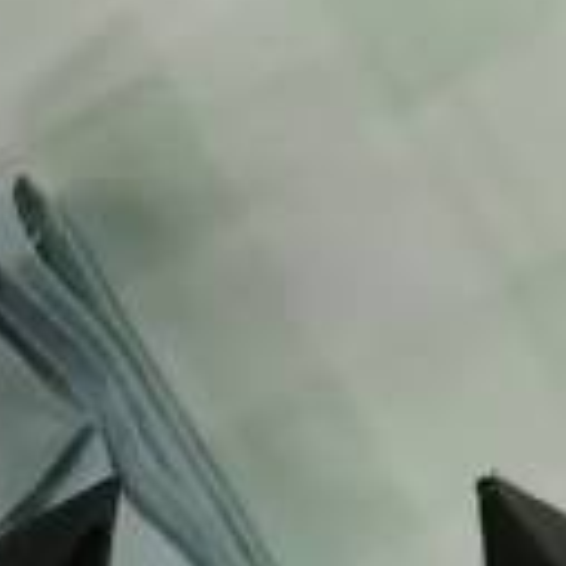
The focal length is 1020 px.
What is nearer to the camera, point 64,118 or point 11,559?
point 11,559

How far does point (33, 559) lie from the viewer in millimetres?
152

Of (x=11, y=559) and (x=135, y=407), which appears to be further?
(x=135, y=407)

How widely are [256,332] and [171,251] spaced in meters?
0.027

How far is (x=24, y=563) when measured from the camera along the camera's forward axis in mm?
150

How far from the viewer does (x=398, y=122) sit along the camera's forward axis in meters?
0.212

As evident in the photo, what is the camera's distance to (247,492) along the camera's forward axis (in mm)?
229

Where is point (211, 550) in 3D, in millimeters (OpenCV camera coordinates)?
(-16, 61, 230)

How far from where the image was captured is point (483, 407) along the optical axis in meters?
0.209

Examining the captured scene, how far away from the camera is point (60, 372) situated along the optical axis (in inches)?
9.32

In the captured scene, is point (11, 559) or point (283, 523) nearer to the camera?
point (11, 559)

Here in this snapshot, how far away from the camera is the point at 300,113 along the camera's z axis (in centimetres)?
21.8

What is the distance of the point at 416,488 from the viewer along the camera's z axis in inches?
8.41

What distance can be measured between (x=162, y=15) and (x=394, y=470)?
0.111 meters

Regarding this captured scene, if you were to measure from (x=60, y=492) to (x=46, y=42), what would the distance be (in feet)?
0.344

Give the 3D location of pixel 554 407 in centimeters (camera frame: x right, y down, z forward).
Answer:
(5.4, 2.5, 20.4)

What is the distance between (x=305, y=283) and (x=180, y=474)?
0.053 meters

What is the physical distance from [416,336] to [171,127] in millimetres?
71

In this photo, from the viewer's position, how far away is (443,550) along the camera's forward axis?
21.2cm

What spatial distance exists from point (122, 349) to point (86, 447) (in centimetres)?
2.5

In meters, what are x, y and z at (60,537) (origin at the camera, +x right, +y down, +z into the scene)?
(-0.035, 0.040, 0.162)
